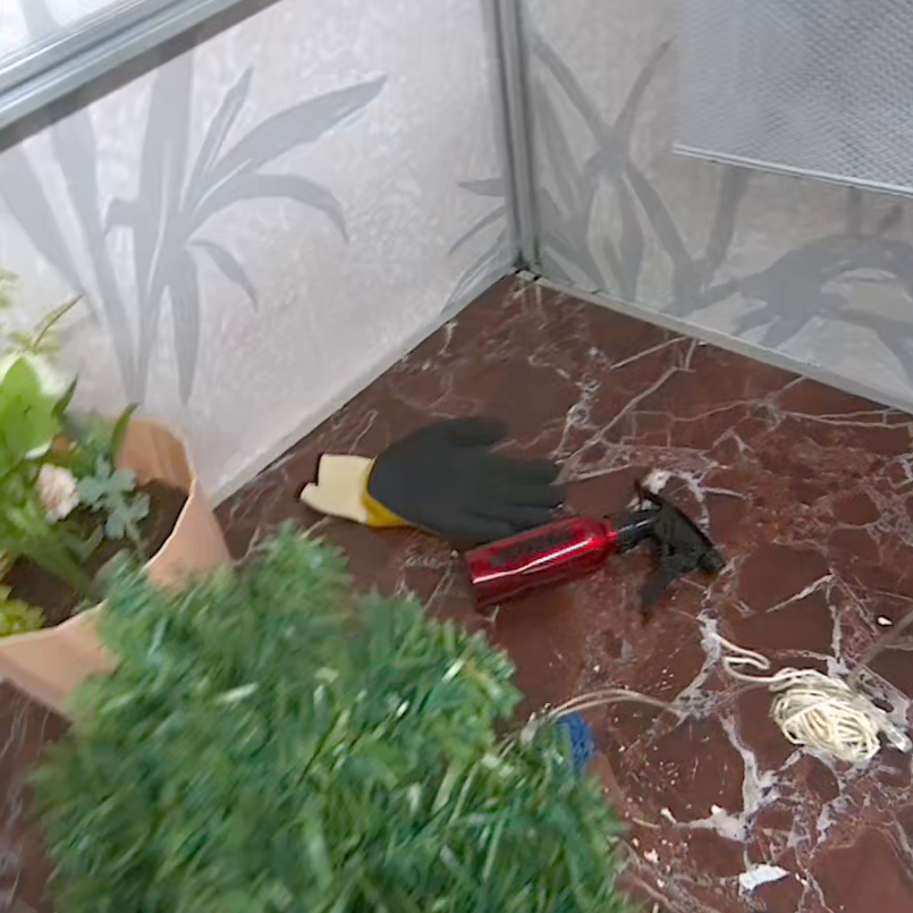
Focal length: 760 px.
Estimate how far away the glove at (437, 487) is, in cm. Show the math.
Actual span ≈ 20.3 cm
Edges: (331, 514), (546, 461)
Apparent span = √((546 − 331)² + (514 − 461)²) = 221 px
Distance from the camera = focal length × actual span ÷ apparent span = 760 × 20.3 ÷ 221 = 69.8 cm
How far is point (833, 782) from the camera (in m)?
0.481
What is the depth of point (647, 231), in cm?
83.9
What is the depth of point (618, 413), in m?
0.732
